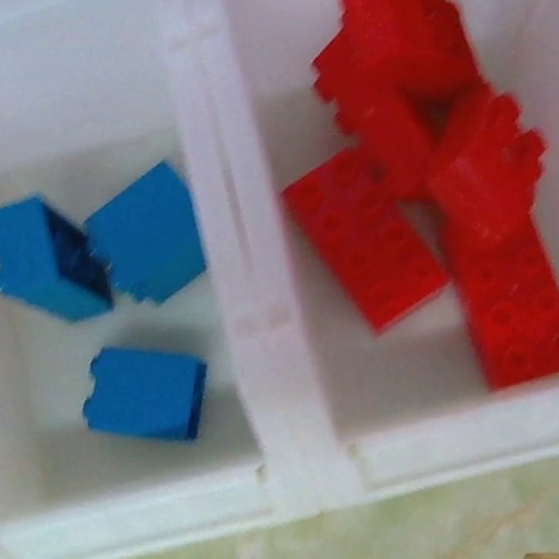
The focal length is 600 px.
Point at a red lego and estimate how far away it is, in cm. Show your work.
Pixel: (388, 271)
Opposite edges: (316, 170), (414, 306)
Size in the image = sqrt((414 - 316)**2 + (306 - 170)**2) = 168 px
True size ~ 6.2 cm
Depth = focal length * true size / size in the image = 600 * 6.2 / 168 = 22.1 cm
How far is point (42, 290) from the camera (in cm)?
20.4
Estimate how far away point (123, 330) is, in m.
0.24
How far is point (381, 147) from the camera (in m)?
0.21
